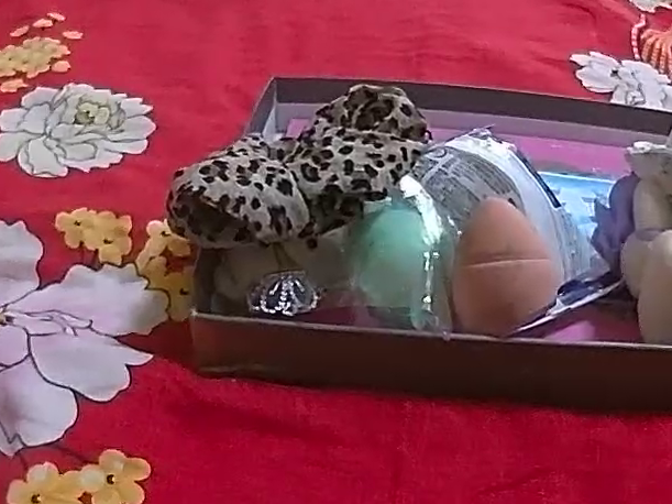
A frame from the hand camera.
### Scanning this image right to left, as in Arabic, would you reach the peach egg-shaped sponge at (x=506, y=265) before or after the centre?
Before

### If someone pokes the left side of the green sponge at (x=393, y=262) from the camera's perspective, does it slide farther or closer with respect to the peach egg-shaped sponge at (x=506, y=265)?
Closer

